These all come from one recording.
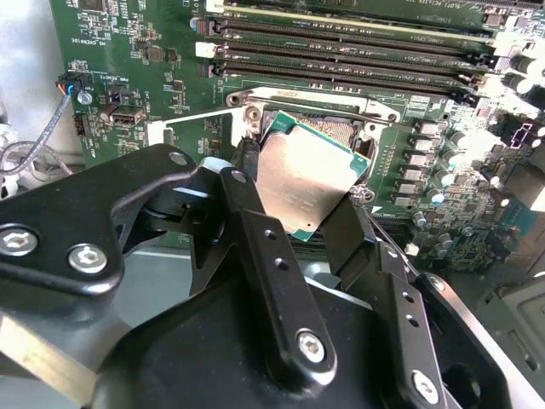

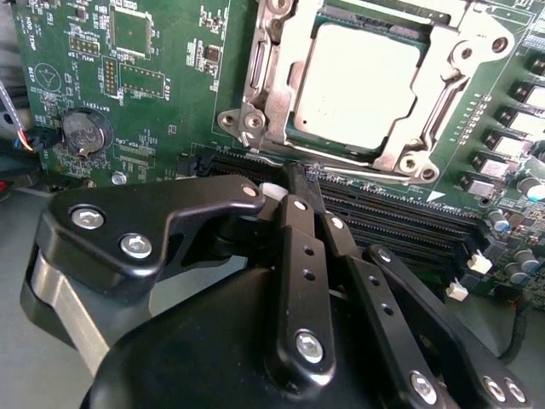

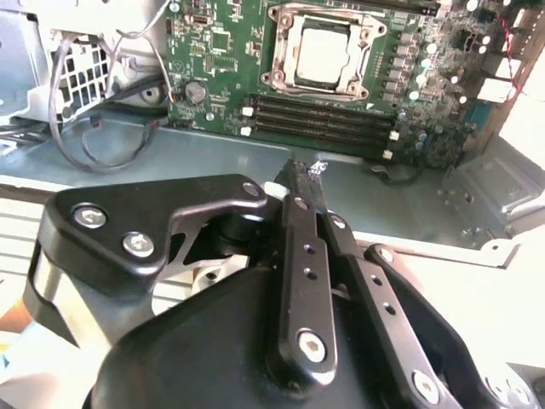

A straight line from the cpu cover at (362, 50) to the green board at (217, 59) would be 132mm long.
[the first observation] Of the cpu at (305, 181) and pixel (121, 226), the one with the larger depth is the cpu at (305, 181).
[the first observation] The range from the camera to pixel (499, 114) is 199mm.
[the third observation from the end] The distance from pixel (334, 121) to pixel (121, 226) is 148mm.
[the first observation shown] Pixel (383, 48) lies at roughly 177mm from the camera.
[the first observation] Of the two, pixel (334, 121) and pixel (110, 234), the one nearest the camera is pixel (110, 234).
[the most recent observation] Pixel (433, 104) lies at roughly 318mm from the camera.
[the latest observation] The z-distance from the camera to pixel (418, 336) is 96mm.
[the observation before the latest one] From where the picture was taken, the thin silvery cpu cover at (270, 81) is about 134mm away.
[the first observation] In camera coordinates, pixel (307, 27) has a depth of 172mm.
